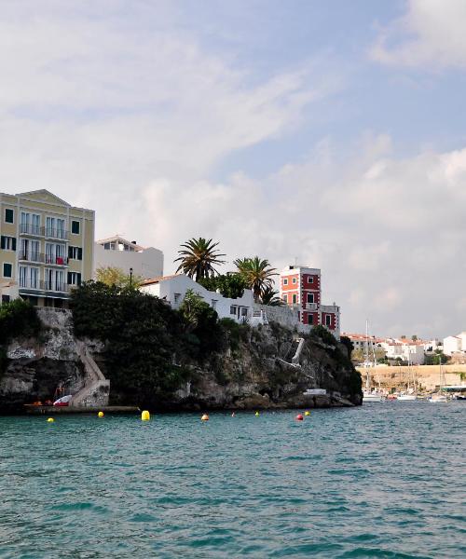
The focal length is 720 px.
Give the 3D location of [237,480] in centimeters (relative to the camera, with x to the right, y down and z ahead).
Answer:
(18, 847, 3038)

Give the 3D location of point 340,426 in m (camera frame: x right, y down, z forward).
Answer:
(9.53, 12.99, 63.75)

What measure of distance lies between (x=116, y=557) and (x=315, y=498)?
9.89m

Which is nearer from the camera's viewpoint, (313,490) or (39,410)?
(313,490)

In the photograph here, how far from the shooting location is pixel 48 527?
2144cm

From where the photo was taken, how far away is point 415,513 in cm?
2380

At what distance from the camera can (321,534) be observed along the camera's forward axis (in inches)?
826

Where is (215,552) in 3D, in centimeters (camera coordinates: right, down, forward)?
(-45, 717, 1894)

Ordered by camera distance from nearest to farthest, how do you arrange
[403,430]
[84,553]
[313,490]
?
[84,553]
[313,490]
[403,430]

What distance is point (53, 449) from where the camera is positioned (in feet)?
132

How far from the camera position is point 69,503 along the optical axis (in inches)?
976

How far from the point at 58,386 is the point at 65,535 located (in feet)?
192

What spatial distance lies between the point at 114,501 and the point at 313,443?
77.6ft

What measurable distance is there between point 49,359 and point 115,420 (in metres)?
15.6

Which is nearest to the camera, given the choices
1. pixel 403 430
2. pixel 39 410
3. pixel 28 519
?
pixel 28 519

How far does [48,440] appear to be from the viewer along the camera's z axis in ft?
148

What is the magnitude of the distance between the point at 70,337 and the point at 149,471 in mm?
47810

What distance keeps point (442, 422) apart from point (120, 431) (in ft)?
117

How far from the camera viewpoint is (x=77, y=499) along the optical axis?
83.6ft

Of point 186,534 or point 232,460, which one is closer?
point 186,534

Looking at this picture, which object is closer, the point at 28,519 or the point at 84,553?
the point at 84,553

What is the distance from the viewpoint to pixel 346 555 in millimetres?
18844

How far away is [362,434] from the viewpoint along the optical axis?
5456 cm
